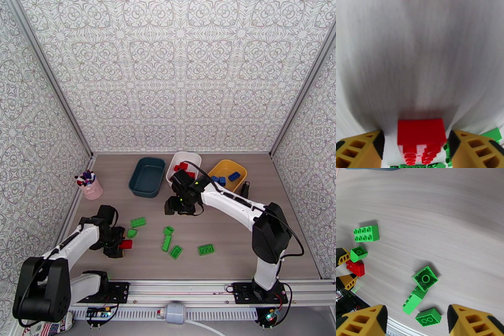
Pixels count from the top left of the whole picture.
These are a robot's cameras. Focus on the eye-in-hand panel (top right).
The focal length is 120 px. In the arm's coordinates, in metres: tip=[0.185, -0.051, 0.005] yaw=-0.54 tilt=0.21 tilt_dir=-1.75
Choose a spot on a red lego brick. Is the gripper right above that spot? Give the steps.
Red lego brick: at (421, 132)
Where the gripper would land: (415, 139)
Error right in the image: about 0.002 m
Error up in the image: about 0.027 m
Image right, in the arm's axes = (cos(yaw), sin(yaw)) = (cos(-0.54), sin(-0.54)) = (0.858, -0.514)
Image up, in the arm's axes = (-sin(yaw), cos(yaw)) = (0.514, 0.858)
Move = error right * image right + error up * image up = 0.002 * (0.858, -0.514) + 0.027 * (0.514, 0.858) = (0.016, 0.022) m
New position = tip + move = (0.185, -0.051) + (0.016, 0.022) = (0.201, -0.029) m
Length of the move = sqrt(0.016^2 + 0.022^2) = 0.027 m
Lined up (within 0.02 m)? 0.027 >= 0.02, so no
